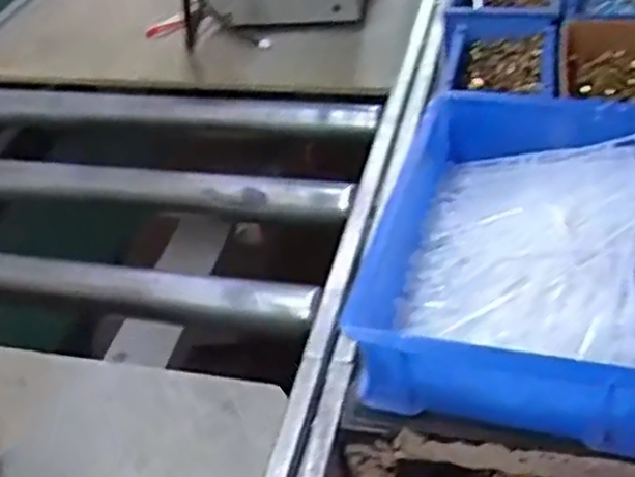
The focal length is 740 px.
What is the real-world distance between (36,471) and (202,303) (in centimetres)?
20.4

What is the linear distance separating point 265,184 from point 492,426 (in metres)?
0.382

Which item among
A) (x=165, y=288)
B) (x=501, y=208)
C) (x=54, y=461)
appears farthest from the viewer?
(x=165, y=288)

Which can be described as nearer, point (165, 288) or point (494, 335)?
point (494, 335)

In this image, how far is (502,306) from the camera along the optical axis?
523mm

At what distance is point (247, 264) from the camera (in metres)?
1.119

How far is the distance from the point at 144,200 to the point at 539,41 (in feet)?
1.500

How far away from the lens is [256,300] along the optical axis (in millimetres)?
662

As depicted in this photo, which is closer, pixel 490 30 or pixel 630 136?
pixel 630 136

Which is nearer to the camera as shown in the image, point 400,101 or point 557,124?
point 557,124

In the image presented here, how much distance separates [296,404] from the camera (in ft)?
1.802

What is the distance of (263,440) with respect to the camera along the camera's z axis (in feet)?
1.732

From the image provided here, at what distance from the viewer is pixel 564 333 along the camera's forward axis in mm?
512

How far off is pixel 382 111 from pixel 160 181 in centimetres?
26.8

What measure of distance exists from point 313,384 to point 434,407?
10.5cm

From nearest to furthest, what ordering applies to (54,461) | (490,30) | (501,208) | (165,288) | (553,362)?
1. (553,362)
2. (54,461)
3. (501,208)
4. (165,288)
5. (490,30)

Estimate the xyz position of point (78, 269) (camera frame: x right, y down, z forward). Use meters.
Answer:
(-0.233, 0.030, 0.722)

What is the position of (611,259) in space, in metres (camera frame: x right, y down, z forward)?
(0.211, 0.015, 0.534)

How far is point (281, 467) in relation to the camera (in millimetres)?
511

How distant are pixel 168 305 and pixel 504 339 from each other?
322 mm

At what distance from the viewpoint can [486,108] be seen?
0.664 meters

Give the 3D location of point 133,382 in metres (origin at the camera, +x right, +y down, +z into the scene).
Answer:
(-0.146, 0.114, 0.588)

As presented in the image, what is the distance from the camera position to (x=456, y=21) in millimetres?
789
